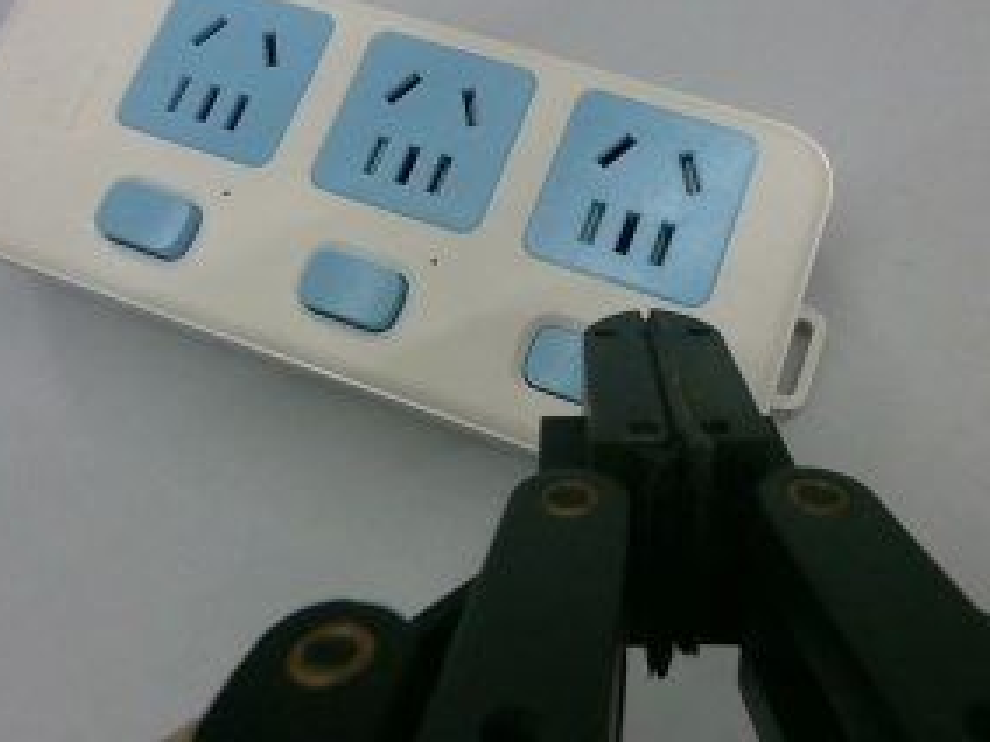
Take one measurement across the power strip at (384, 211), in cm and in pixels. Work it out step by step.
True size ≈ 7.0 cm
Opposite edges: (336, 378), (438, 25)
Size in the image = √((438 - 336)² + (378 - 25)²) = 367 px
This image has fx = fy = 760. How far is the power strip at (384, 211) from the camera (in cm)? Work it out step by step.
Distance = focal length · true size / size in the image = 760 · 7.0 / 367 = 14.5 cm
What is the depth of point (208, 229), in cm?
13.8
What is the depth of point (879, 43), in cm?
17.2
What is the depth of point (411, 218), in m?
0.14
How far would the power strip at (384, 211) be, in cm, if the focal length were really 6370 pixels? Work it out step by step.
Distance = focal length · true size / size in the image = 6370 · 7.0 / 367 = 121.5 cm
